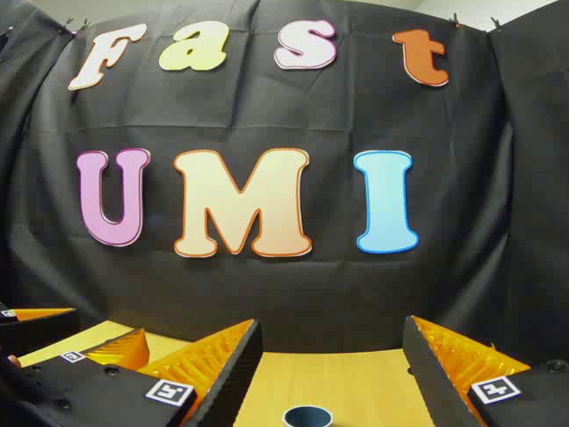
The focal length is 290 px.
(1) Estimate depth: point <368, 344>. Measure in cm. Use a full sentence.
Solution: In this image, the depth of point <368, 344> is roughly 71.2 cm.
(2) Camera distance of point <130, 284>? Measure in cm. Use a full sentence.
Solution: Relative to the camera, point <130, 284> sits at a depth of 70.5 cm.
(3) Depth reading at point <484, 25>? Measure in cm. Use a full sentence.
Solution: The z-distance from the camera to point <484, 25> is 74.3 cm.
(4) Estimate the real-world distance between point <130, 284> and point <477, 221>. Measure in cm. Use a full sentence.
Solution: The Euclidean distance from point <130, 284> to point <477, 221> measures 104.3 cm.
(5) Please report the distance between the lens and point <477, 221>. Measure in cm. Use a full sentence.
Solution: Measured from the camera, point <477, 221> is 68.3 cm away.
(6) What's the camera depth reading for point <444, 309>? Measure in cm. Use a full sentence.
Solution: From the viewpoint of this photo, point <444, 309> is 70.1 cm away.
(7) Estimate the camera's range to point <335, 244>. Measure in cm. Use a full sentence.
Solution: Point <335, 244> appears at a camera distance of 70.1 cm.
